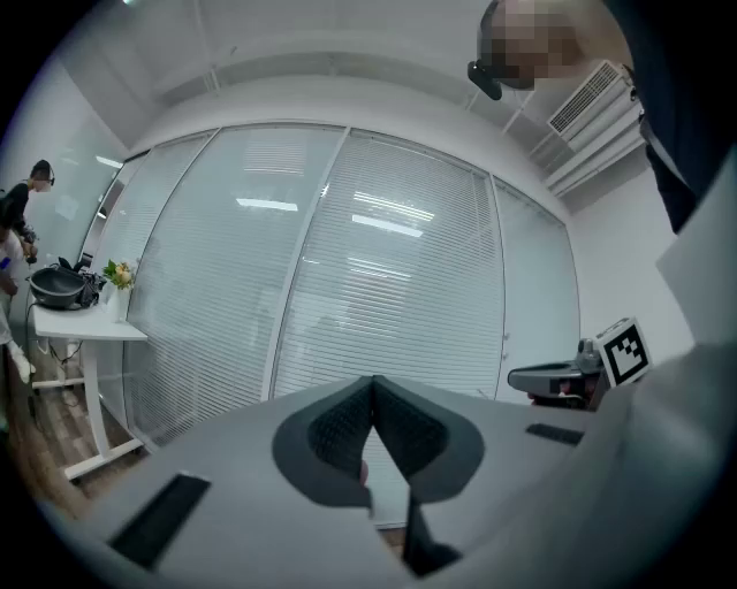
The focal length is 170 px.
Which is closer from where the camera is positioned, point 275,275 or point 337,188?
point 275,275

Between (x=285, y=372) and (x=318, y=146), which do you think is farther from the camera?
(x=318, y=146)

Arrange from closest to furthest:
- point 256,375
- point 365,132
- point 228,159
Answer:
1. point 256,375
2. point 228,159
3. point 365,132

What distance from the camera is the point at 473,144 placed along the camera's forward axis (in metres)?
1.00

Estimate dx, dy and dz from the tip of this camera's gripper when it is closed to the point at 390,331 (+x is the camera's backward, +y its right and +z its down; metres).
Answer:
(-0.566, 0.080, 0.100)

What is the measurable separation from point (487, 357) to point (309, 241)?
0.97 m

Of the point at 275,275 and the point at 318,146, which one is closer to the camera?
the point at 275,275

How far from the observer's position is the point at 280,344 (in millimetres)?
602

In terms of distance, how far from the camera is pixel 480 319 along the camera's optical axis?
739 millimetres

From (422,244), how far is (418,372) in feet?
1.83

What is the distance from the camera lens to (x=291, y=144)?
0.74m

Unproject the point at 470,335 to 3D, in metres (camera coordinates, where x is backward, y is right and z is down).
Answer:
(-0.717, 0.463, 0.193)

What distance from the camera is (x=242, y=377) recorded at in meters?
0.55

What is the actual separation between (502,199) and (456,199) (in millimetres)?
435

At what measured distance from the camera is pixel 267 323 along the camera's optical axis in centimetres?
60.4

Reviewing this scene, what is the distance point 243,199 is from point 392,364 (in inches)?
39.15

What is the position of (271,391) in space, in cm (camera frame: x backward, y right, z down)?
(-55.7, -36.9, 37.4)

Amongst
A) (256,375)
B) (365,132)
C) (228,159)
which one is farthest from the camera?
(365,132)

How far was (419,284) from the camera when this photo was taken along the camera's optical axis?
72.5 cm

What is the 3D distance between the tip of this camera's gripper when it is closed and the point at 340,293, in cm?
57.8

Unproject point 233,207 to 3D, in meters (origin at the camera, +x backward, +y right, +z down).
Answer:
(-0.643, -0.633, -0.401)

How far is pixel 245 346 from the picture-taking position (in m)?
0.57

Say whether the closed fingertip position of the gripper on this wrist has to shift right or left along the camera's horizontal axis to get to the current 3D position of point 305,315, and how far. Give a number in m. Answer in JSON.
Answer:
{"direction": "left", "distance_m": 0.250}

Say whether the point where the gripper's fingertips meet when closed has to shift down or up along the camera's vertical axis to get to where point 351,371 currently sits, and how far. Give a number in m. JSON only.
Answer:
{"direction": "down", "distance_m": 0.245}

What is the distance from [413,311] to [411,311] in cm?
1.0

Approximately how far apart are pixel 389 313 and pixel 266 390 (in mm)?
563

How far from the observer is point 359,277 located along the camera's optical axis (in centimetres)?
69.5
